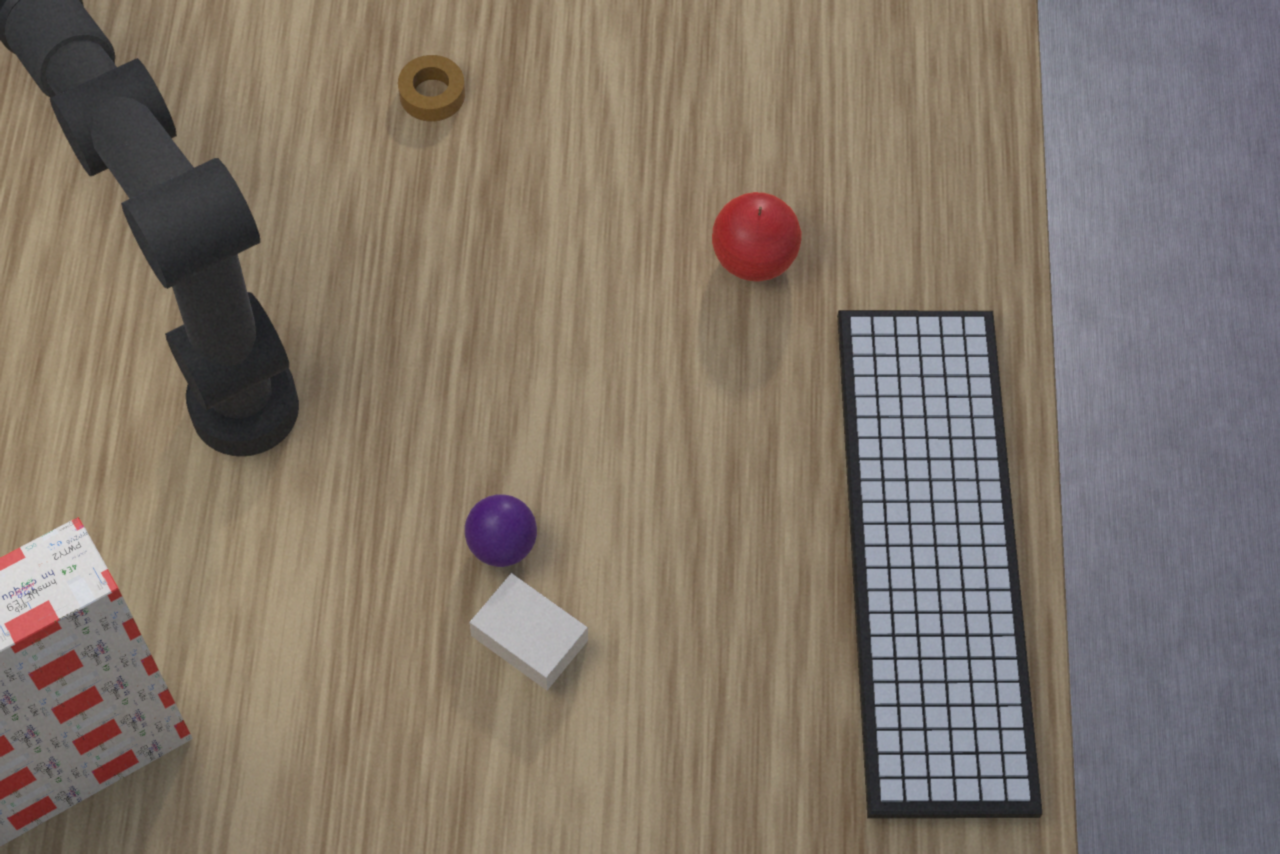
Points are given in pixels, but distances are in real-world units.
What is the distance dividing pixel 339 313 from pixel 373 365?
0.191 ft

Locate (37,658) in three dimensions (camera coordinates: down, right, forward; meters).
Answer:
(0.149, -0.387, 1.385)

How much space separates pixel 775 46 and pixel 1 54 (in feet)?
2.264

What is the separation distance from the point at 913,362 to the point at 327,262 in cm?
50.0

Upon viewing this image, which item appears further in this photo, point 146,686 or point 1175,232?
point 1175,232

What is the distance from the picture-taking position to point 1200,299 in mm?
2815

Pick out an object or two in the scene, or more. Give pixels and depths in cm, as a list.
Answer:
- keyboard [935, 568]: 169.3 cm

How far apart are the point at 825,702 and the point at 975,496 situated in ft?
0.690

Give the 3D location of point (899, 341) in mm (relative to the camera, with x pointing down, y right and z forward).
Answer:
(-71, 215, 1783)

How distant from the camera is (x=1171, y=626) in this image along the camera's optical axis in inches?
102.48

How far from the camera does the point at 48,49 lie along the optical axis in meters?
1.665

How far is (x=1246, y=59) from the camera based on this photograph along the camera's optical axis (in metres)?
2.994

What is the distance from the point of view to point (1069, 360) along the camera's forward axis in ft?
9.083

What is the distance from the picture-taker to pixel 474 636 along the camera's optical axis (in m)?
1.669

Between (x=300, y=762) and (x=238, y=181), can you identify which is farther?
(x=238, y=181)

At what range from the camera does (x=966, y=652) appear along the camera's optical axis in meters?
1.659

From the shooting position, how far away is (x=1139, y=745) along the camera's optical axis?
2533mm

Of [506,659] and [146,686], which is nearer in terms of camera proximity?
[146,686]
